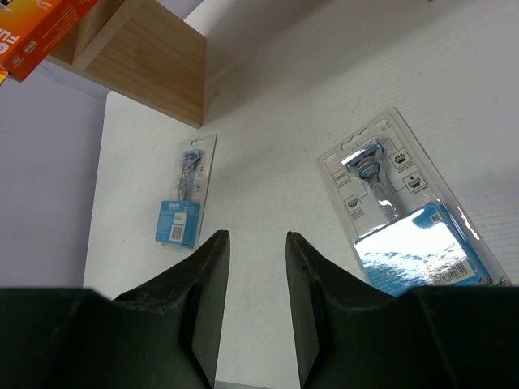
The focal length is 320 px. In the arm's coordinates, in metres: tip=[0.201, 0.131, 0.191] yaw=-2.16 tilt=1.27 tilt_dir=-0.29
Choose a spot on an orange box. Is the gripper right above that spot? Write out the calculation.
Orange box: pixel (33, 24)
Going straight down, the gripper lands at: (394, 256)
Gap right in the picture ≈ -0.175 m
Gap up in the picture ≈ 0.181 m
Picture right, in the arm's axes = (cos(yaw), sin(yaw)) = (cos(-2.16), sin(-2.16)) = (-0.556, -0.831)
Picture up, in the arm's axes = (-sin(yaw), cos(yaw)) = (0.831, -0.556)
Move = gap right × picture right + gap up × picture up = -0.175 × (-0.556, -0.831) + 0.181 × (0.831, -0.556) = (0.248, 0.045) m
Goal = tip + move = (0.201, 0.131) + (0.248, 0.045) = (0.449, 0.176) m
Length of the move = √(0.248² + 0.045²) = 0.252 m
Lined up (within 0.02 m)? 0.252 ≥ 0.02, so no
